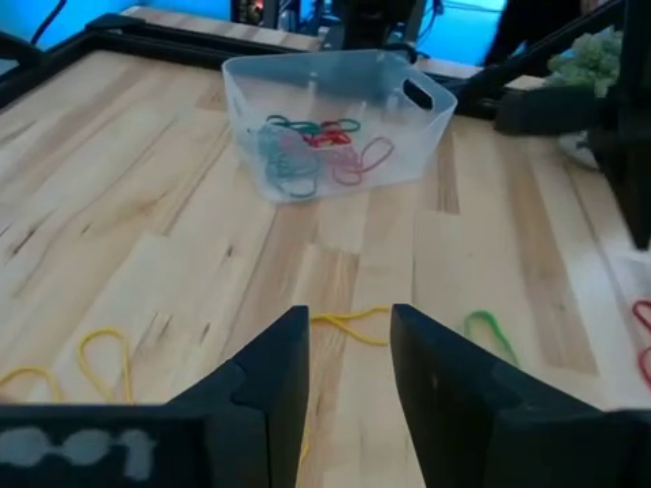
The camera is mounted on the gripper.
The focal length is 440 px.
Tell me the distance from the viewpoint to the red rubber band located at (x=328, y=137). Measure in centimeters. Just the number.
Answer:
47.8
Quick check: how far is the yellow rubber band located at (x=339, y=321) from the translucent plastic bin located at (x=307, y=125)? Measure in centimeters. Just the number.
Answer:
26.1
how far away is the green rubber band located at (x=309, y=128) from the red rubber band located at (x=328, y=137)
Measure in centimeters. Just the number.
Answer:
2.5
